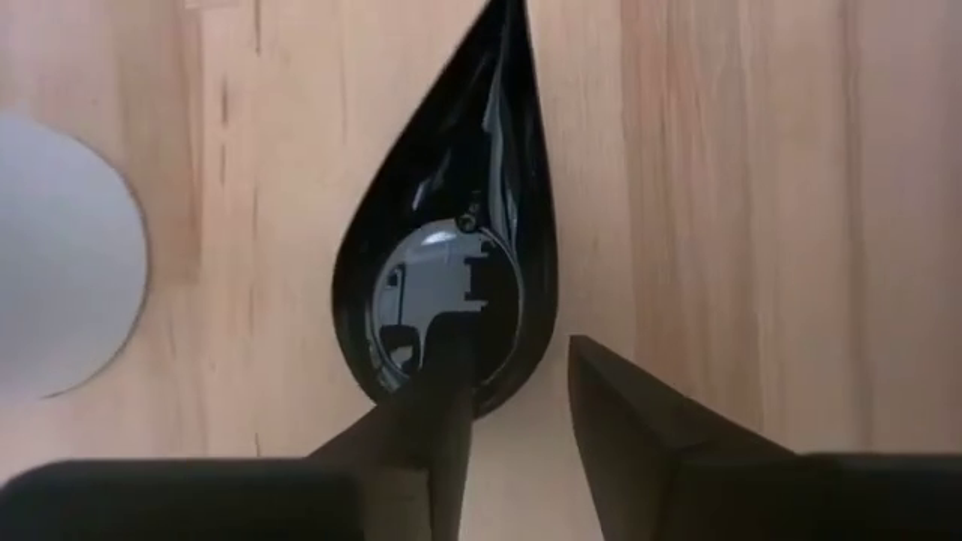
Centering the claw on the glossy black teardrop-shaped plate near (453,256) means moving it 16mm left and 25mm up.
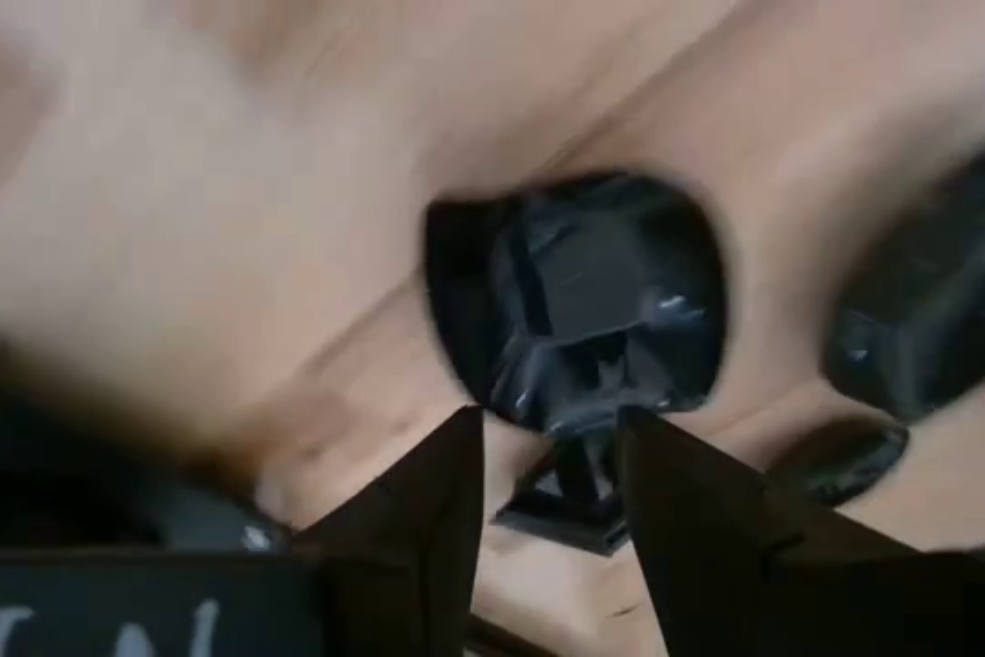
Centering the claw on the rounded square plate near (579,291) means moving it 11mm right and 11mm up.
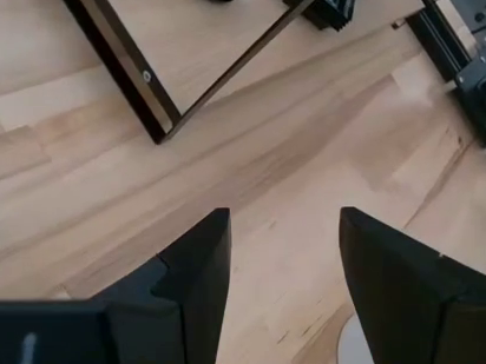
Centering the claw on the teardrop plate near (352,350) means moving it 66mm right and 183mm down.
